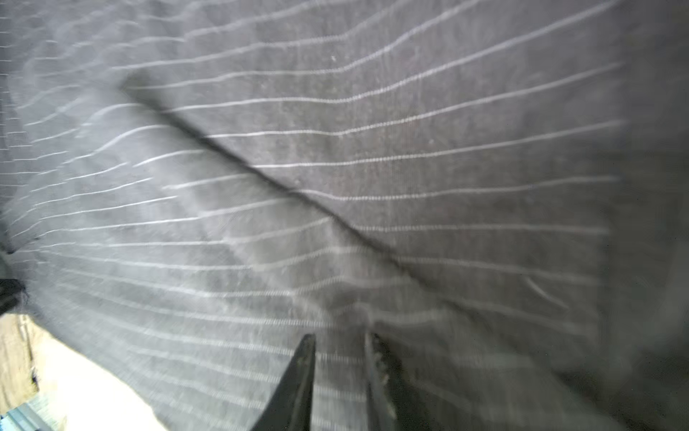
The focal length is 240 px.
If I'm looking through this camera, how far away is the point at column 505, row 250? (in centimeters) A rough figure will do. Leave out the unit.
8

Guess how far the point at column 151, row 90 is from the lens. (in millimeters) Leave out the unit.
132

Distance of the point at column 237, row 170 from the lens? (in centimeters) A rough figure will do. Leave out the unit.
11

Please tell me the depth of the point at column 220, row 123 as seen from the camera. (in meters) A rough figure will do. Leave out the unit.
0.12

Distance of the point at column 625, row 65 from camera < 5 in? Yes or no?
Yes.

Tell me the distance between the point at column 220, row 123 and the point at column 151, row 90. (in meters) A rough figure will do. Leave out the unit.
0.05

